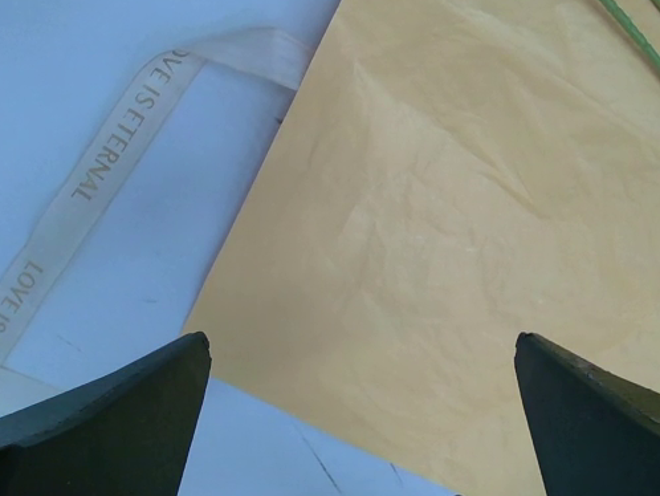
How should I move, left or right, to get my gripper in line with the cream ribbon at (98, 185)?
Left.
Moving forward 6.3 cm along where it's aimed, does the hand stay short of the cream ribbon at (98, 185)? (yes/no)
Yes.
